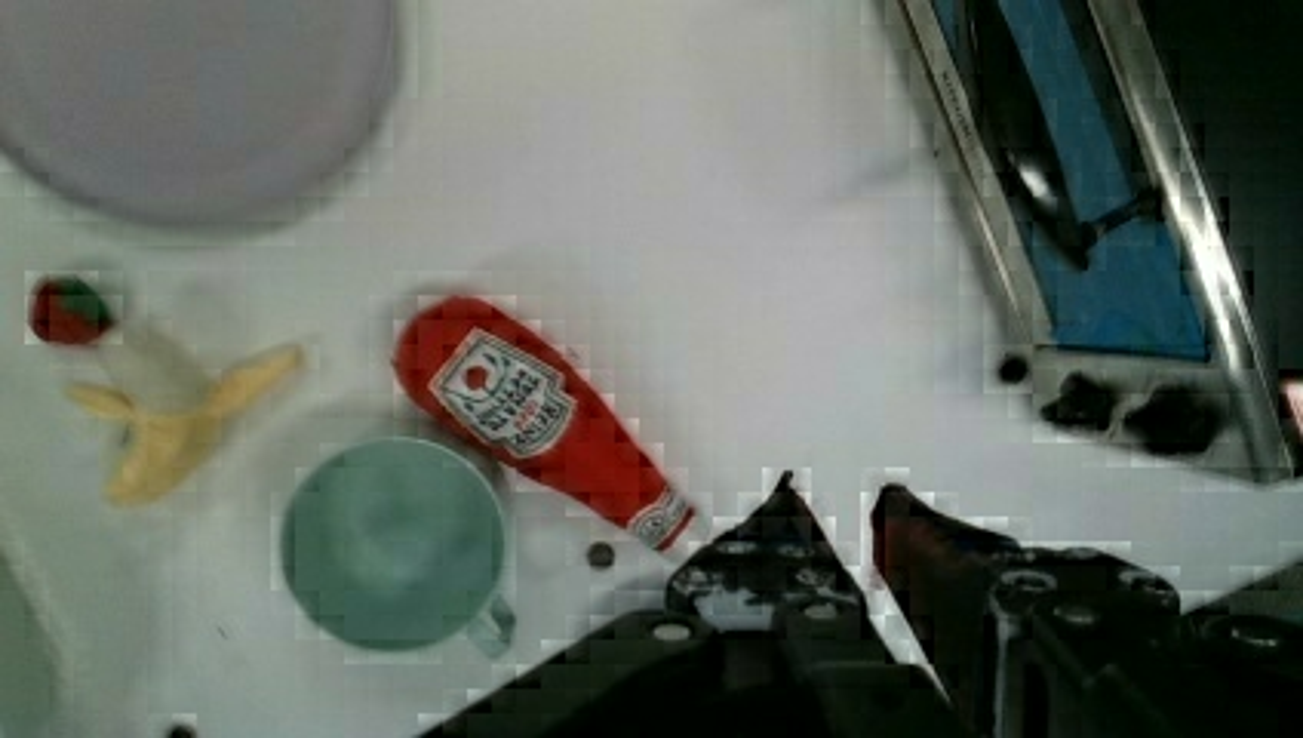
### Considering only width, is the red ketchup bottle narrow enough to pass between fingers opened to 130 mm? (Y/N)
Y

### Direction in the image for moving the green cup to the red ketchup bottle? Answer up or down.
Up

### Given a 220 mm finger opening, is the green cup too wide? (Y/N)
N

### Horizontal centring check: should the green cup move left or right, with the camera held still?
Right

